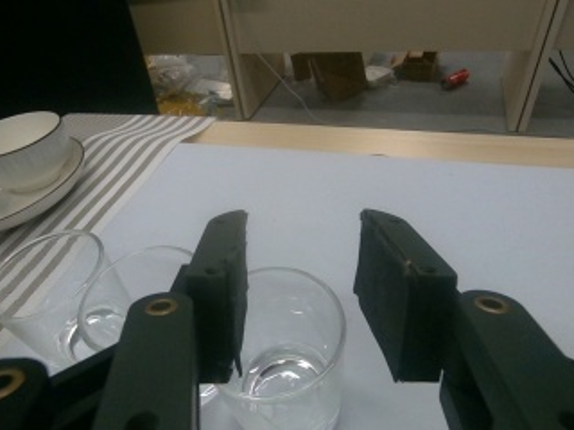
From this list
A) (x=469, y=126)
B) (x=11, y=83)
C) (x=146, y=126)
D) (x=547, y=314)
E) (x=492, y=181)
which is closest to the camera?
(x=547, y=314)

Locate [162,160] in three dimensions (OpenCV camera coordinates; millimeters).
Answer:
(-154, -68, 475)

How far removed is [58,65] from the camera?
108.7 centimetres

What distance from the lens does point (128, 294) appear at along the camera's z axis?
0.785 feet

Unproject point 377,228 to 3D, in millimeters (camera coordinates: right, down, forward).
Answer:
(21, 3, 92)

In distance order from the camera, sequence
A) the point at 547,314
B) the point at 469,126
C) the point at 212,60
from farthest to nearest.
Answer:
the point at 212,60, the point at 469,126, the point at 547,314

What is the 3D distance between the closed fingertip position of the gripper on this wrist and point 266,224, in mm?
255

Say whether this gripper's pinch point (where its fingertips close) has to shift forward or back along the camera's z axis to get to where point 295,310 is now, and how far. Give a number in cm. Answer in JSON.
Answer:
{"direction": "forward", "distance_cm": 11.1}

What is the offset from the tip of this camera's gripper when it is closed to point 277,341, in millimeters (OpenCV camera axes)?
(-10, 73, 132)

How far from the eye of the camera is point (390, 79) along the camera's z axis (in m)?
2.059

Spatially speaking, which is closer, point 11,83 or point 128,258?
point 128,258

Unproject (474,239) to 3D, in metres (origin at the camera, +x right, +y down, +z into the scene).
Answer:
(0.153, 0.020, 0.324)

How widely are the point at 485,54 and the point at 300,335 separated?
244.1cm

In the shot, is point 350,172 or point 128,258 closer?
point 128,258

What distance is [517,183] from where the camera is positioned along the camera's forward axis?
0.368 metres

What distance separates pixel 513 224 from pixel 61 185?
0.437 m

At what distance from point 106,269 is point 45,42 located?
110.7 cm

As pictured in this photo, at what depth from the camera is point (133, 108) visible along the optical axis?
1.435 m

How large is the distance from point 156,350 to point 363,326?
0.239 metres

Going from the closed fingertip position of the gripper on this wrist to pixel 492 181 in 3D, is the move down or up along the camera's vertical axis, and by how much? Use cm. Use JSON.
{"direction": "up", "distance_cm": 3.8}

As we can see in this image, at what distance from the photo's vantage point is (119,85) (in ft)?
4.399

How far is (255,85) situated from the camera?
1.958 m

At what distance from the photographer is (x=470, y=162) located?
401mm

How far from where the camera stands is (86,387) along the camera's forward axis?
0.061m

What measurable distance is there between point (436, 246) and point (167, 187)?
28.3 cm

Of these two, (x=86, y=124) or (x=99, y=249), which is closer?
(x=99, y=249)

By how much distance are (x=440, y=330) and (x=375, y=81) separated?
2126mm
